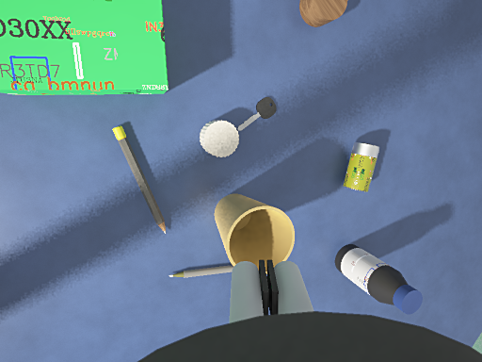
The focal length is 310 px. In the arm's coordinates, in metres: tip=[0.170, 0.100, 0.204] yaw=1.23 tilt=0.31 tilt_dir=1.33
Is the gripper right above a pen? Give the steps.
Pen: pixel (203, 271)
Spot straight below the gripper: (183, 171)
Gap right in the image ≈ 0.018 m
Gap up in the image ≈ -0.126 m
Image right, in the arm's axes = (cos(yaw), sin(yaw)) = (cos(1.23), sin(1.23)) = (0.334, 0.942)
Image up, in the arm's axes = (-sin(yaw), cos(yaw)) = (-0.942, 0.334)
Move = gap right × image right + gap up × image up = 0.018 × (0.334, 0.942) + (-0.126) × (-0.942, 0.334) = (0.125, -0.025) m
Target = tip + move = (0.170, 0.100) + (0.125, -0.025) = (0.295, 0.075) m
Length of the move = √(0.125² + (-0.025)²) = 0.127 m
Lined up (within 0.02 m)? 0.127 ≥ 0.02, so no
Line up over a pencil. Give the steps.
Pencil: pixel (139, 176)
Spot straight below the gripper: (183, 171)
Gap right in the image ≈ -0.049 m
Gap up in the image ≈ 0.000 m
Image right, in the arm's axes = (cos(yaw), sin(yaw)) = (cos(1.23), sin(1.23)) = (0.334, 0.942)
Image up, in the arm's axes = (-sin(yaw), cos(yaw)) = (-0.942, 0.334)
Move = gap right × image right + gap up × image up = -0.049 × (0.334, 0.942) + 0.000 × (-0.942, 0.334) = (-0.016, -0.046) m
Target = tip + move = (0.170, 0.100) + (-0.016, -0.046) = (0.154, 0.054) m
Length of the move = √((-0.016)² + (-0.046)²) = 0.049 m
Already lined up (within 0.02 m)? 0.049 ≥ 0.02, so no
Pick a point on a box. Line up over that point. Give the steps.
Box: pixel (82, 47)
Spot straight below the gripper: (183, 171)
Gap right in the image ≈ -0.085 m
Gap up in the image ≈ 0.120 m
Image right, in the arm's axes = (cos(yaw), sin(yaw)) = (cos(1.23), sin(1.23)) = (0.334, 0.942)
Image up, in the arm's axes = (-sin(yaw), cos(yaw)) = (-0.942, 0.334)
Move = gap right × image right + gap up × image up = -0.085 × (0.334, 0.942) + 0.120 × (-0.942, 0.334) = (-0.141, -0.040) m
Target = tip + move = (0.170, 0.100) + (-0.141, -0.040) = (0.029, 0.060) m
Length of the move = √((-0.141)² + (-0.040)²) = 0.147 m
Already lined up (within 0.02 m)? 0.147 ≥ 0.02, so no
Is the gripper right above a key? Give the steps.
Key: pixel (262, 111)
Spot straight below the gripper: (183, 171)
Gap right in the image ≈ 0.097 m
Gap up in the image ≈ 0.067 m
Image right, in the arm's axes = (cos(yaw), sin(yaw)) = (cos(1.23), sin(1.23)) = (0.334, 0.942)
Image up, in the arm's axes = (-sin(yaw), cos(yaw)) = (-0.942, 0.334)
Move = gap right × image right + gap up × image up = 0.097 × (0.334, 0.942) + 0.067 × (-0.942, 0.334) = (-0.031, 0.114) m
Target = tip + move = (0.170, 0.100) + (-0.031, 0.114) = (0.139, 0.214) m
Length of the move = √((-0.031)² + 0.114²) = 0.118 m
Lined up (within 0.02 m)? 0.118 ≥ 0.02, so no
